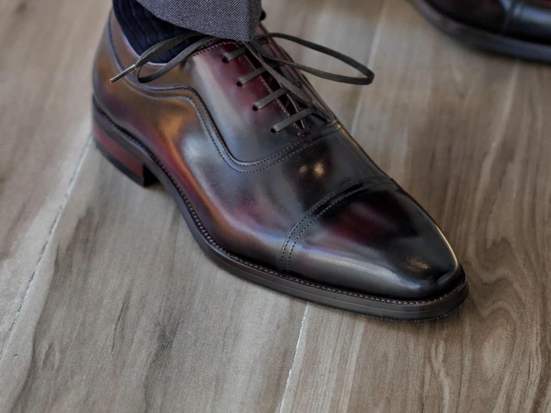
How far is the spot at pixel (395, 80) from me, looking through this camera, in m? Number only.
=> 1.128
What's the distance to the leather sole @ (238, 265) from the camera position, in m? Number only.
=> 0.979
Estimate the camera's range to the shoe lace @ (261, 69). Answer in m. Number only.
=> 0.997
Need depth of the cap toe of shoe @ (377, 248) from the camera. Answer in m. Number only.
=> 0.945
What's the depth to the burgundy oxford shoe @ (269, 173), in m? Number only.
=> 0.972
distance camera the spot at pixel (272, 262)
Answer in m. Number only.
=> 0.967
